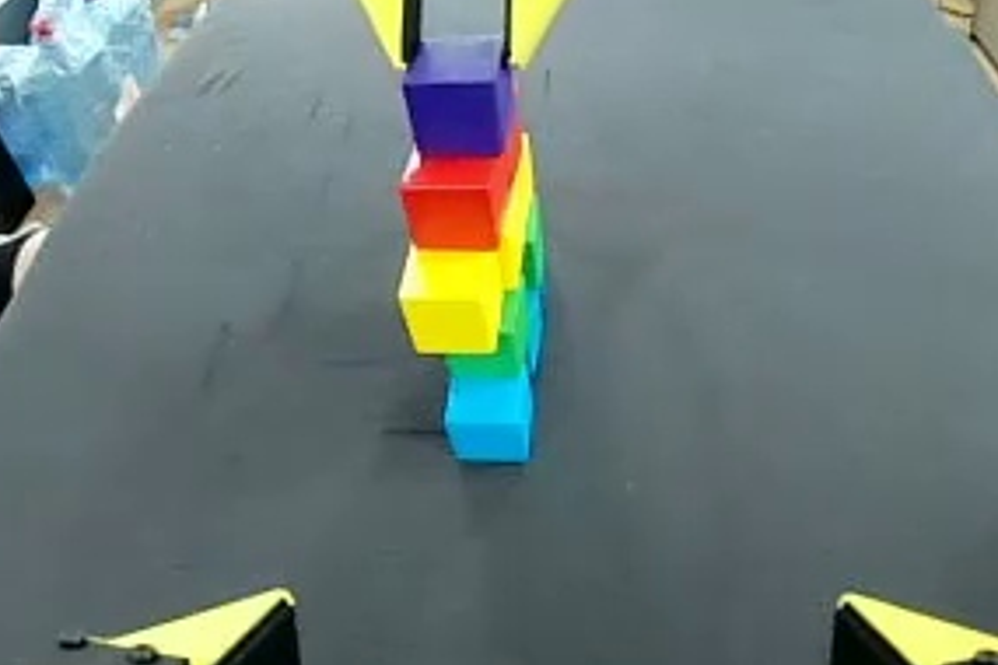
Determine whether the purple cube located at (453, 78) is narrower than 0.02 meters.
No
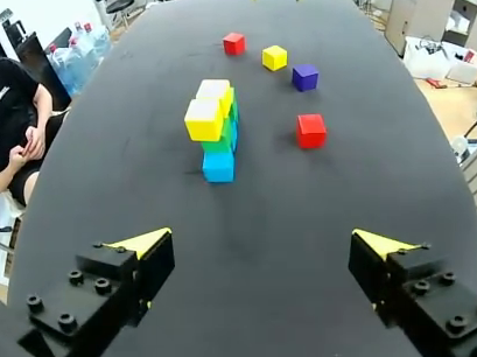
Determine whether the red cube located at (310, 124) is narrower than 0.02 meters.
No
